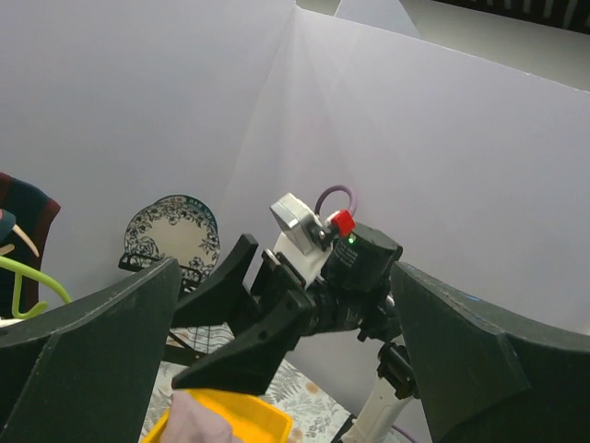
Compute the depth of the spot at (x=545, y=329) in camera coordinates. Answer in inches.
Approximately 3.1 inches
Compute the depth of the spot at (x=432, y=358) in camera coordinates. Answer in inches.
Approximately 4.2 inches
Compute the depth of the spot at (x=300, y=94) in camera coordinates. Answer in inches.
Approximately 41.1 inches
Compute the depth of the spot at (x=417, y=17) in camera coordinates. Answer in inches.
Approximately 139.5 inches
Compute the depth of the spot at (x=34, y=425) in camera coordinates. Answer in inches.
Approximately 2.7 inches
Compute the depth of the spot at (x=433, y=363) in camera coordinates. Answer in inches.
Approximately 4.2 inches
